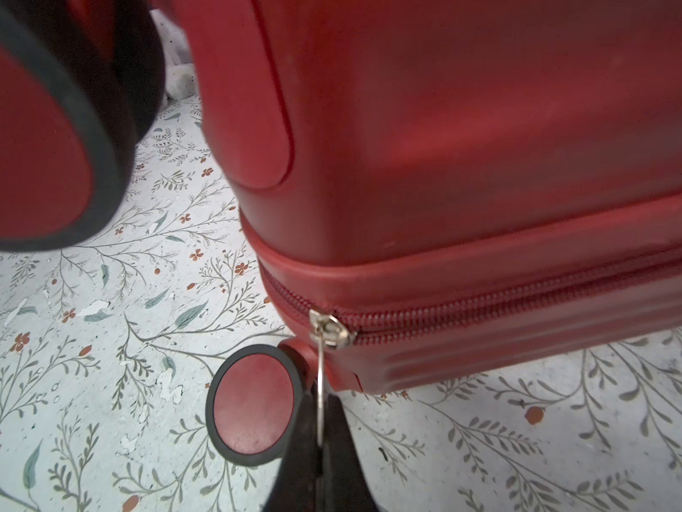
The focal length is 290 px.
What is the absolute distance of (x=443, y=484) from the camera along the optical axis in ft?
0.529

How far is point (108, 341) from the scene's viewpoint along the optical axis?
0.792ft

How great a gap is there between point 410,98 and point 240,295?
0.754ft

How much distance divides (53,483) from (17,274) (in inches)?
10.34

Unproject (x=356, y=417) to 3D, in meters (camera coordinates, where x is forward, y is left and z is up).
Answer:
(0.184, -0.009, -0.096)

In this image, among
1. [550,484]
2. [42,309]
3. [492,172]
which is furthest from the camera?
[42,309]

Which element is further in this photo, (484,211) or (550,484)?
(550,484)

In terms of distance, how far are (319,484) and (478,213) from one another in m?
0.069

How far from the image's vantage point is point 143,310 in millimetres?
256

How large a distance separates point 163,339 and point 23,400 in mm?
124

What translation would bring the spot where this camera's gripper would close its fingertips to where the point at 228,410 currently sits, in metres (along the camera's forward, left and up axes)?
(0.066, 0.058, -0.033)

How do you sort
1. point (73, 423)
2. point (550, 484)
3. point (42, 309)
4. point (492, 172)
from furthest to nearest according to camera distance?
1. point (42, 309)
2. point (73, 423)
3. point (550, 484)
4. point (492, 172)

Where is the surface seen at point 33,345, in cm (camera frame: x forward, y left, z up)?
(25.1, 29.3, -8.0)

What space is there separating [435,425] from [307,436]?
0.429 feet

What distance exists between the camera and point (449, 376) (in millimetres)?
171

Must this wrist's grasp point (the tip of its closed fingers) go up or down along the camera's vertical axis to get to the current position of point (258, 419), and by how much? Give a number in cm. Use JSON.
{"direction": "down", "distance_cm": 3.6}

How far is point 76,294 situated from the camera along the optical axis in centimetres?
28.0

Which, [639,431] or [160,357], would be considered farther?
[160,357]

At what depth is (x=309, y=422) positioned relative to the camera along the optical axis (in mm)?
80

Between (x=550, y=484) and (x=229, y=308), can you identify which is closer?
(x=550, y=484)

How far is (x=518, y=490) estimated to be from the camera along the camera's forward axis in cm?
15.7

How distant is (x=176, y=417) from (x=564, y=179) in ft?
0.805

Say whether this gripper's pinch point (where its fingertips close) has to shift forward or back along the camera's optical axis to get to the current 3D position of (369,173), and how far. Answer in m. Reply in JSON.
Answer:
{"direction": "back", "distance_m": 0.036}

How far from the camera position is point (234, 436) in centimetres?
15.6

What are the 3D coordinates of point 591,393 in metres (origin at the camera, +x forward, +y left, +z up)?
(0.177, -0.143, -0.073)

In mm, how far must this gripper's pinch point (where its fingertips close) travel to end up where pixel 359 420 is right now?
101

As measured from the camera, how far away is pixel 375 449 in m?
0.174
